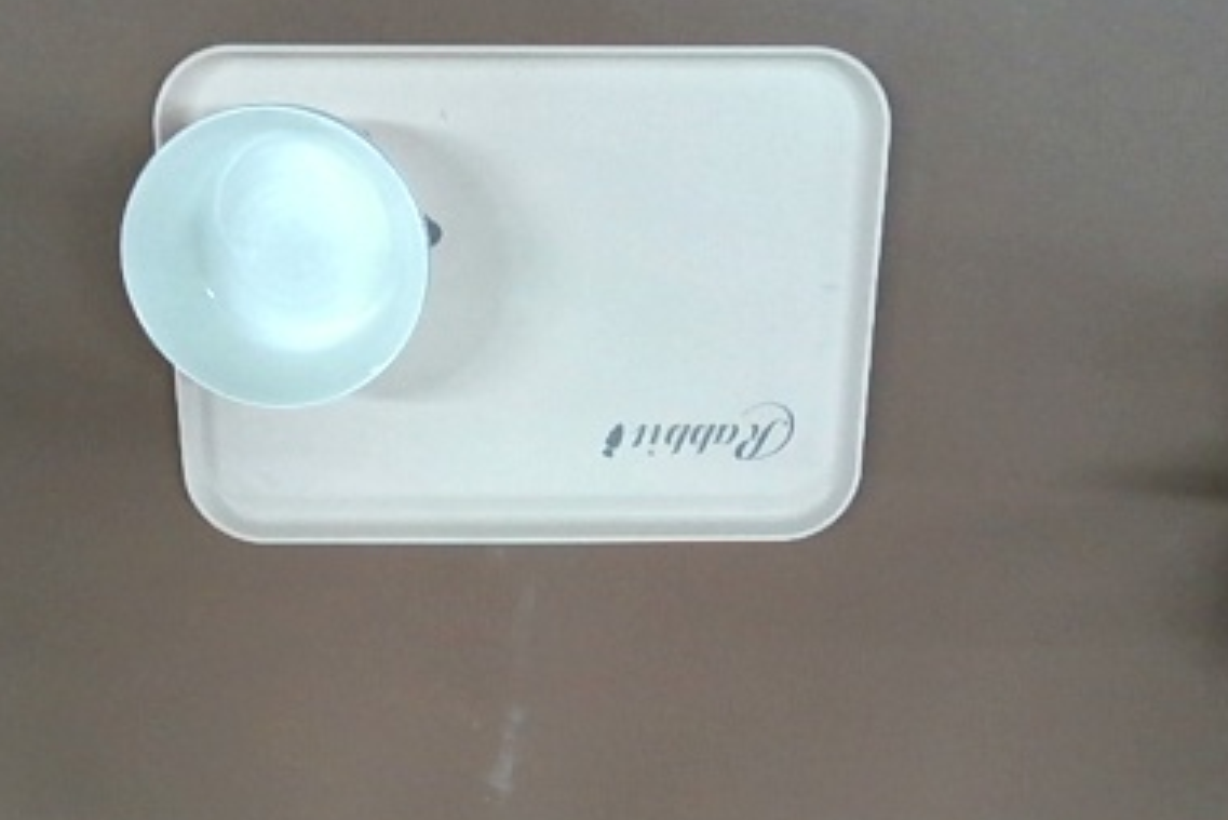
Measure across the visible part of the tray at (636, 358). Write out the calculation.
Actual size ≈ 22.0 cm
Edges: (520, 539), (523, 50)
Size in pixels = √((523 - 520)² + (539 - 50)²) = 489 px
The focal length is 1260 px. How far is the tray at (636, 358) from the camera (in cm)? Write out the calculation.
Distance from the camera = focal length · actual size / size in pixels = 1260 · 22.0 / 489 = 56.7 cm
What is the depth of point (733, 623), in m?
0.60
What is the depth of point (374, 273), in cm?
52.6
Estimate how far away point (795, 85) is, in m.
0.53
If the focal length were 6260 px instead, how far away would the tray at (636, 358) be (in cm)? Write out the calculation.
Distance from the camera = focal length · actual size / size in pixels = 6260 · 22.0 / 489 = 281.6 cm
